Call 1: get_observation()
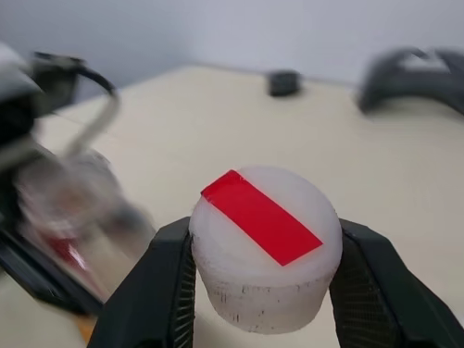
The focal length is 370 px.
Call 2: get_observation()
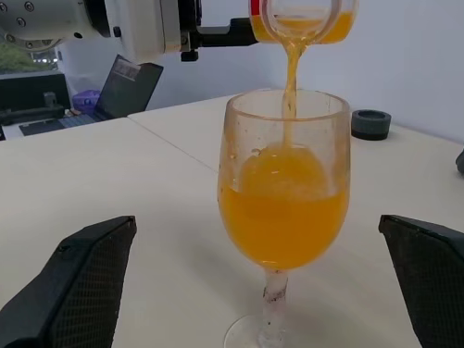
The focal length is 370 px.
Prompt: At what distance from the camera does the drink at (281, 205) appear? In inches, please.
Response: About 7 inches.

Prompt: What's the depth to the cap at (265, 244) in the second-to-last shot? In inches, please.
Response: About 3 inches.

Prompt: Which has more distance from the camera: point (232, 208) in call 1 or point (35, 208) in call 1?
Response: Point (35, 208) in call 1.

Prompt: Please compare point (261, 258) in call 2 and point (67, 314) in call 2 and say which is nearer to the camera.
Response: Point (67, 314) in call 2.

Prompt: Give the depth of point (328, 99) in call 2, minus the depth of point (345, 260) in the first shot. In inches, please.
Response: 4 inches.

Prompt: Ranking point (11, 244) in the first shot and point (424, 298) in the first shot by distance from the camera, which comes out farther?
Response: Point (11, 244) in the first shot.

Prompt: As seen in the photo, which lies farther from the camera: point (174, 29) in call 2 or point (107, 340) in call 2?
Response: Point (174, 29) in call 2.

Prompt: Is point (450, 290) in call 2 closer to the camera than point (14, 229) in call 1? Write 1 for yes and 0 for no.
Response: 1

